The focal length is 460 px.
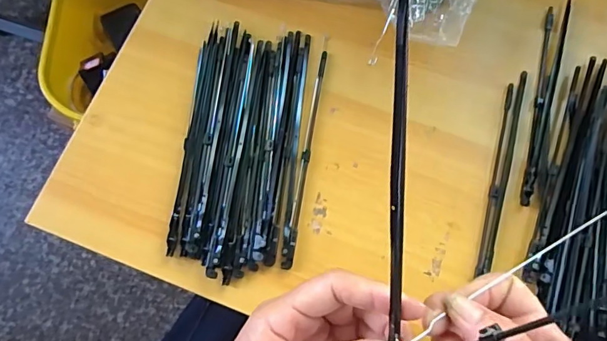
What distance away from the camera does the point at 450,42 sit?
346mm

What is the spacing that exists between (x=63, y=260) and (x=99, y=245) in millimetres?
602

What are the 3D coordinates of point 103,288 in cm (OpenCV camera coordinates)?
(-36.4, 21.6, 83.5)

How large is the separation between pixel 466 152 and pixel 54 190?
12.48 inches

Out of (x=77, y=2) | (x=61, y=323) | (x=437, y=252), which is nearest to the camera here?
(x=437, y=252)

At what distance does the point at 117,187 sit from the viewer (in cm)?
34.9

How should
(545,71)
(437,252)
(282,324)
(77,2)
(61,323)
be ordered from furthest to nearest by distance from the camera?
(61,323) → (77,2) → (545,71) → (437,252) → (282,324)

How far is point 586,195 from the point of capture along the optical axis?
328 mm

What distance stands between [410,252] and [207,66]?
21.4 cm

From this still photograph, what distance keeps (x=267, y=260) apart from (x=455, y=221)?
0.465ft

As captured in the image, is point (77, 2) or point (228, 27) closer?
point (228, 27)

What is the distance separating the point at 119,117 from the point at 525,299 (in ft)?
1.029

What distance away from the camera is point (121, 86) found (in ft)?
1.217

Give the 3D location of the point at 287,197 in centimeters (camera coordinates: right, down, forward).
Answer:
(-1.2, 2.0, 34.2)

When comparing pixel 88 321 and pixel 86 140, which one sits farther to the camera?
pixel 88 321

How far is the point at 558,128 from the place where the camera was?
35.2 cm

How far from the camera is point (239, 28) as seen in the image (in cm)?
37.9

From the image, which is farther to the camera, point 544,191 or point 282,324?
point 544,191

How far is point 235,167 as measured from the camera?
34.4 cm

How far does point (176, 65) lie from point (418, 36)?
19.2cm

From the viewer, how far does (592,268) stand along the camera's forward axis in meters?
0.313

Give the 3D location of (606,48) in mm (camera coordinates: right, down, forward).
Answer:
(245, -99, 371)

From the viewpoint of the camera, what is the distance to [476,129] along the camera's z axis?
35.8cm
